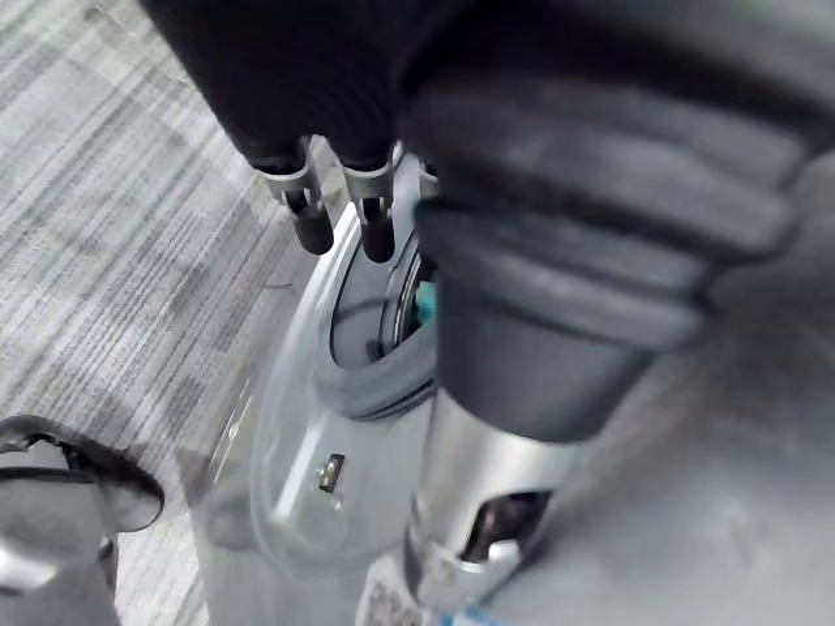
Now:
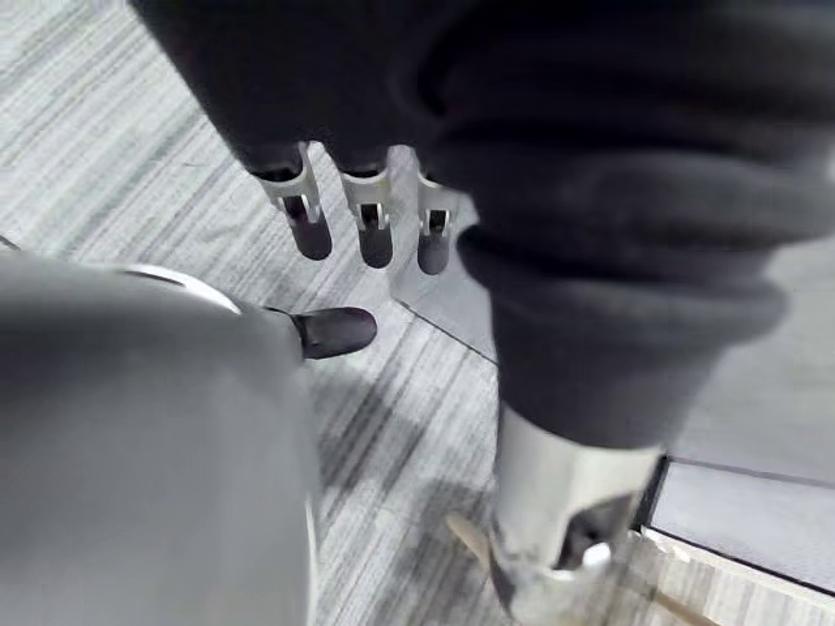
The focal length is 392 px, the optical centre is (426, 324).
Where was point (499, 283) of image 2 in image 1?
on the gripper
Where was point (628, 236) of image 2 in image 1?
on the gripper
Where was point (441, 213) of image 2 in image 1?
moved
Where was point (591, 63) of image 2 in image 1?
on the gripper
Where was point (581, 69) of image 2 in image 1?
on the gripper
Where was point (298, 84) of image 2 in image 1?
on the gripper
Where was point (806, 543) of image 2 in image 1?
out of view
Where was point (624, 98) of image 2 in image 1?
on the gripper
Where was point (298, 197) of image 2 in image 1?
on the gripper
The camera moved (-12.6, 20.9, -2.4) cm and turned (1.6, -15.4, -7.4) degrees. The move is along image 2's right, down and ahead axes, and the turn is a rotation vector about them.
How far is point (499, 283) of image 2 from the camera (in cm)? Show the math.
In image 1: it moves with the camera, so can't triangulate
Depth ≈ 5.8 cm
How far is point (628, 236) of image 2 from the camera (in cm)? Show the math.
In image 1: it moves with the camera, so can't triangulate
Depth ≈ 4.7 cm
